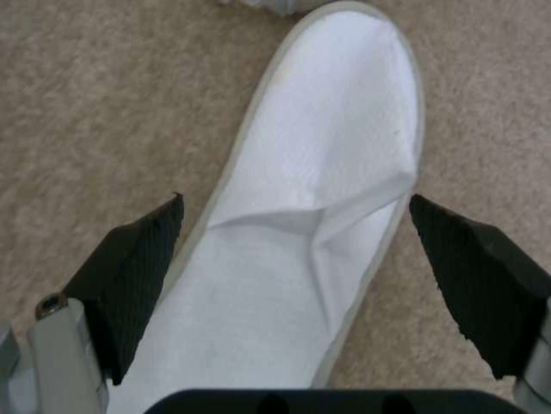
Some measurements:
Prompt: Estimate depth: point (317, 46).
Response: about 7.1 inches

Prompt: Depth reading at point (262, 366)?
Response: about 5.1 inches

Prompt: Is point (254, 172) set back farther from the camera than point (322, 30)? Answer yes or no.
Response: no

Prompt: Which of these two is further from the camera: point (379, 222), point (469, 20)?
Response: point (469, 20)

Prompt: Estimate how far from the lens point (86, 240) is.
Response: about 5.8 inches

